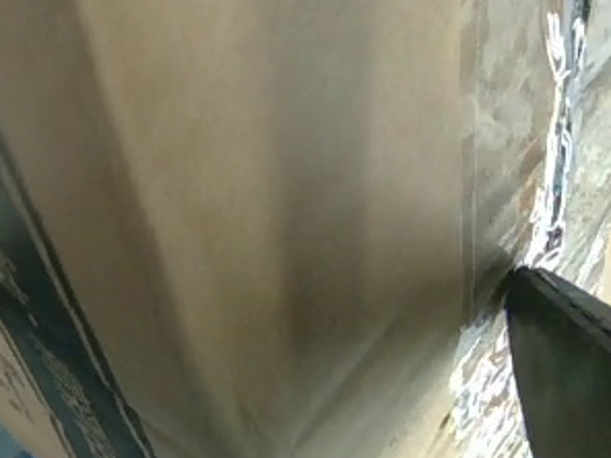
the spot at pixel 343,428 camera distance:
0.122 meters
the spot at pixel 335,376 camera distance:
0.115 meters
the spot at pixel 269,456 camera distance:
0.111 meters
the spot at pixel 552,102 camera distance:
0.129 meters
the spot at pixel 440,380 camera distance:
0.140 meters
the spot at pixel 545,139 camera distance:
0.132 meters
